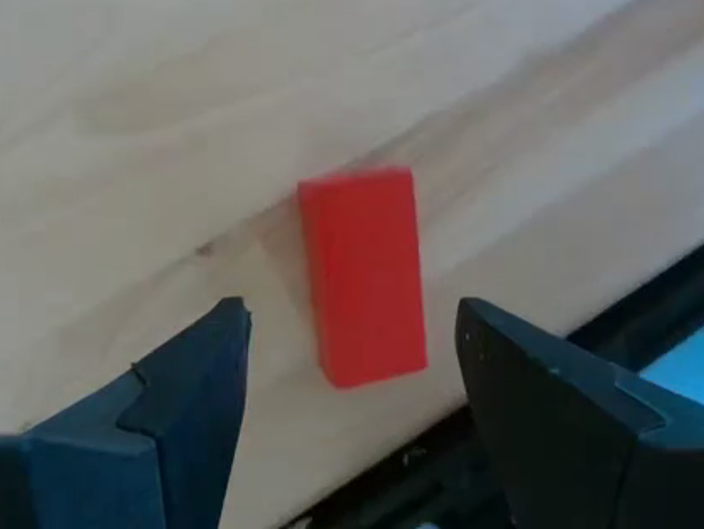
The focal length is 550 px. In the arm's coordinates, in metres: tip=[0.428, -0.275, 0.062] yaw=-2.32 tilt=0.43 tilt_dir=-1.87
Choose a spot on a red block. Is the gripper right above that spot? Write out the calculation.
Red block: at (363, 274)
Going straight down, the gripper lands at: (253, 266)
Error right in the image ≈ 0.027 m
Error up in the image ≈ -0.001 m
Image right, in the arm's axes = (cos(yaw), sin(yaw)) = (cos(-2.32), sin(-2.32)) = (-0.681, -0.732)
Image up, in the arm's axes = (-sin(yaw), cos(yaw)) = (0.732, -0.681)
Move = error right × image right + error up × image up = 0.027 × (-0.681, -0.732) + (-0.001) × (0.732, -0.681) = (-0.019, -0.019) m
Goal = tip + move = (0.428, -0.275) + (-0.019, -0.019) = (0.409, -0.294) m
Distance to move = √((-0.019)² + (-0.019)²) = 0.027 m
Lined up (within 0.02 m)? 0.027 ≥ 0.02, so no
